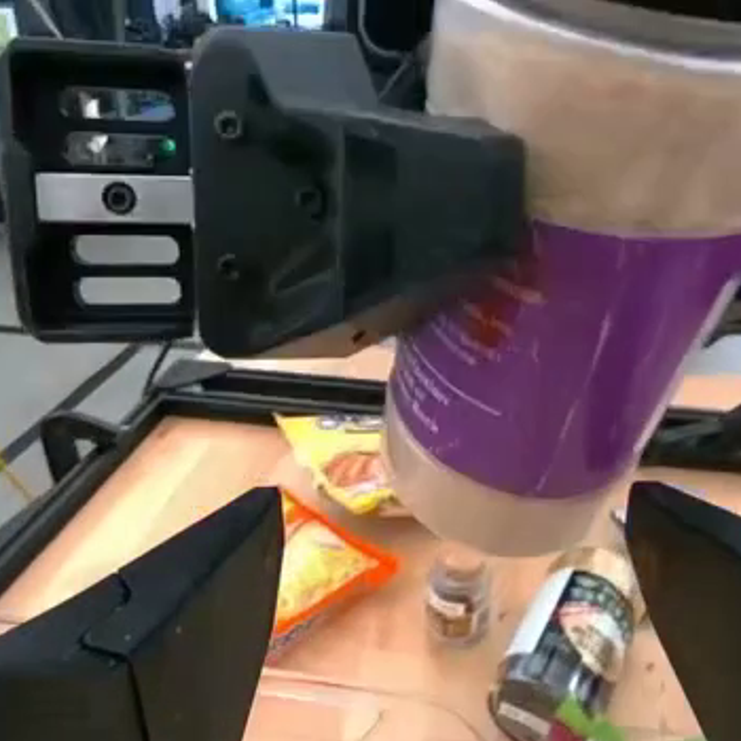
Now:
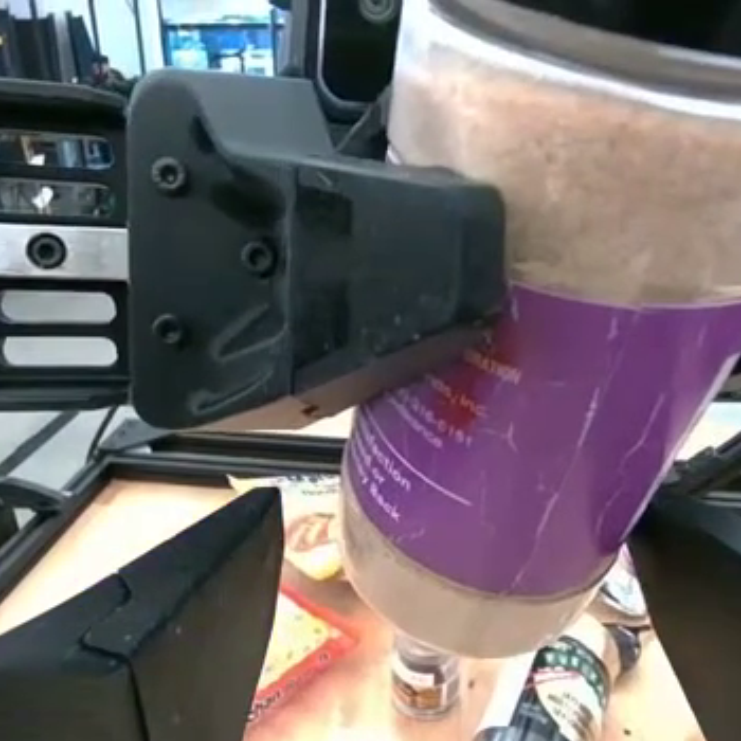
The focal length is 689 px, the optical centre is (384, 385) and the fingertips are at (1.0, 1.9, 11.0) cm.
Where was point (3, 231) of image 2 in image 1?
[81, 181]
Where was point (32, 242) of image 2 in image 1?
[107, 190]
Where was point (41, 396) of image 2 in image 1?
[116, 330]
